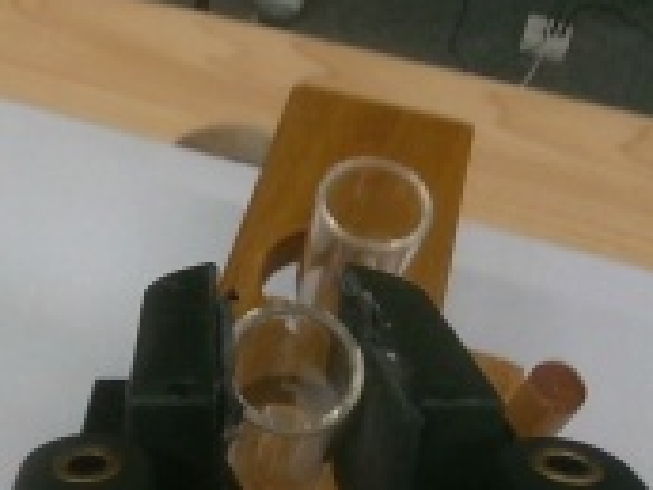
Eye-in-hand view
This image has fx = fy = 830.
Q1. Let me know the depth of point (427, 210). Use a full sentence.
A1. Relative to the camera, point (427, 210) sits at a depth of 9.3 cm.

Q2. Find the depth of point (9, 389). Use a full sentence.
A2. The depth of point (9, 389) is 20.3 cm.

Q3. Point (39, 320) further away than point (601, 134)? Write 1 for yes and 0 for no.
A3. 0

Q4. Check whether point (647, 260) lies at a greater depth than point (510, 469). Write 1 for yes and 0 for no.
A4. 1

Q5. What's the spatial distance between point (510, 469) and point (370, 423)? Tell me briefly.
A5. Straight-line distance, point (510, 469) to point (370, 423): 1.5 cm.

Q6. From the camera, how far is point (370, 423)? Use a full sentence.
A6. The camera is separated from point (370, 423) by 8.3 cm.

